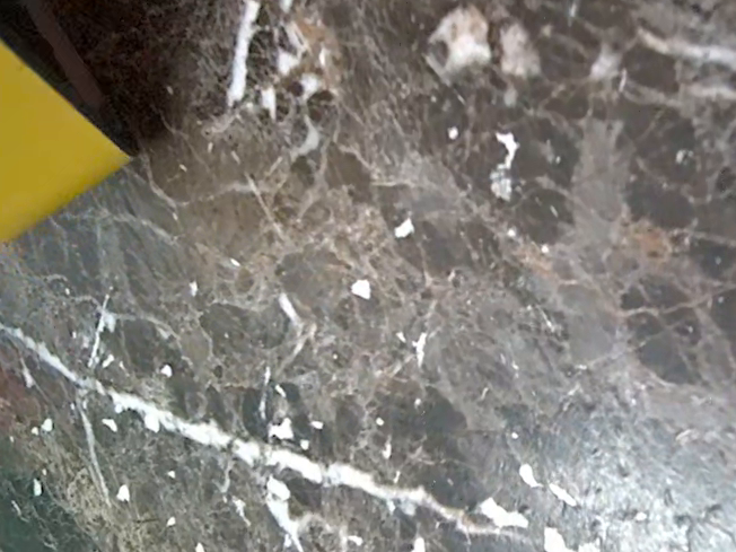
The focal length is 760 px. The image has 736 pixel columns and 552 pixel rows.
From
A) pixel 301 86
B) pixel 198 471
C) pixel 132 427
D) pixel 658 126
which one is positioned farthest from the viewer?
pixel 132 427

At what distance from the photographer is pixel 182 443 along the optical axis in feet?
0.848

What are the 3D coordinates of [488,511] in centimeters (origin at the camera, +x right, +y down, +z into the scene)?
(2.7, 4.9, 16.6)

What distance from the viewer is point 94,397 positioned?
11.72 inches

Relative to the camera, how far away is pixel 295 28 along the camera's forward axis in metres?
0.199

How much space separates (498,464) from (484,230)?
0.156 feet

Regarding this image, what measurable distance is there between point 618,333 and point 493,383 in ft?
0.109

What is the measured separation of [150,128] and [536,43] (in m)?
0.139

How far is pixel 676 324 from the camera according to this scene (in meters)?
0.128

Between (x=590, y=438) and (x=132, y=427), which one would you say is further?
(x=132, y=427)

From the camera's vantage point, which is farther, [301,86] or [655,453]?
[301,86]

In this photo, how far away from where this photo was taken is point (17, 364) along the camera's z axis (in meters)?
0.342

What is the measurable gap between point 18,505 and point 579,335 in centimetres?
29.3

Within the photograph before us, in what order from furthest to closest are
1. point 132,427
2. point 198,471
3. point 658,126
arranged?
point 132,427, point 198,471, point 658,126

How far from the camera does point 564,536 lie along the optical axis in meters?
0.150

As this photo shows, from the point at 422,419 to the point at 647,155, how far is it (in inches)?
3.13

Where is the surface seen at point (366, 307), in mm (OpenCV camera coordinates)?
(1, 8, 190)

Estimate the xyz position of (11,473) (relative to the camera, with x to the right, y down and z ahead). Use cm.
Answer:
(-14.1, 7.9, 36.1)

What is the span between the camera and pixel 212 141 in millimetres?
228

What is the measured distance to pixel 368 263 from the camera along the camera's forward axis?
0.187 meters

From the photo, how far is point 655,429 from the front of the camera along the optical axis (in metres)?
0.133

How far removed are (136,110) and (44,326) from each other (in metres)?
0.102
